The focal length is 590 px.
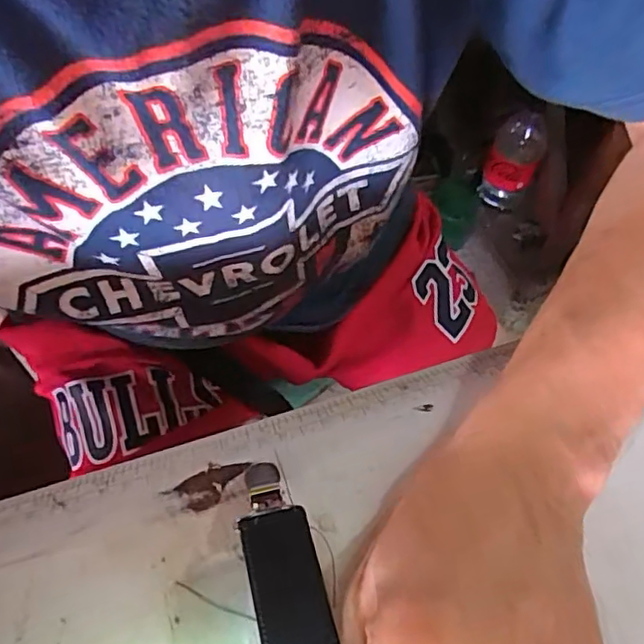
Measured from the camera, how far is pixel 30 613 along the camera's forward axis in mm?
222

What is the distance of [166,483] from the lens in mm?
252

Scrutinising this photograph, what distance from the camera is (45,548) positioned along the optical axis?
0.777 feet

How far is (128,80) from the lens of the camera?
226 millimetres

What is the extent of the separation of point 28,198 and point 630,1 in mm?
264

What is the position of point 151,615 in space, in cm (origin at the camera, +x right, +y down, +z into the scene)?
(-6.6, 11.4, 22.2)

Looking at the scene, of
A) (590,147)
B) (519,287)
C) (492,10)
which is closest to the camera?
(492,10)

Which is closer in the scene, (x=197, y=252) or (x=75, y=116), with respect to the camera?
(x=75, y=116)

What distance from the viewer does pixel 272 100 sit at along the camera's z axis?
0.802ft

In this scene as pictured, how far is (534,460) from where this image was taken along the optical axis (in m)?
0.203

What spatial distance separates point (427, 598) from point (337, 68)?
0.221m

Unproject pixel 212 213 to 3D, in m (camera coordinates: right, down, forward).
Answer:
(-0.049, -0.048, 0.277)

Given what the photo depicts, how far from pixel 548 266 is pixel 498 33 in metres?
0.934

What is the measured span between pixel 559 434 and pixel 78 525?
195 mm

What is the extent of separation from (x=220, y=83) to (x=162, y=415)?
10.27 inches

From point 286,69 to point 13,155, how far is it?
4.26 inches

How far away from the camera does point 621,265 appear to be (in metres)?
0.242

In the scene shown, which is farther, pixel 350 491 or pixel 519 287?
pixel 519 287

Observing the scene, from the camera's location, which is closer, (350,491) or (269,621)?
(269,621)

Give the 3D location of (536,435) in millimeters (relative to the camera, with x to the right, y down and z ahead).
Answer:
(79, 42, 209)

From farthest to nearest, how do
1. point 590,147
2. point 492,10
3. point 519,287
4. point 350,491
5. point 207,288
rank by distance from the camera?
point 519,287 → point 590,147 → point 207,288 → point 492,10 → point 350,491

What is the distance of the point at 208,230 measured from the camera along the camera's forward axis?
0.287 m

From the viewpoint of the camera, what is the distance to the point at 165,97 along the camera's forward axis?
0.769ft
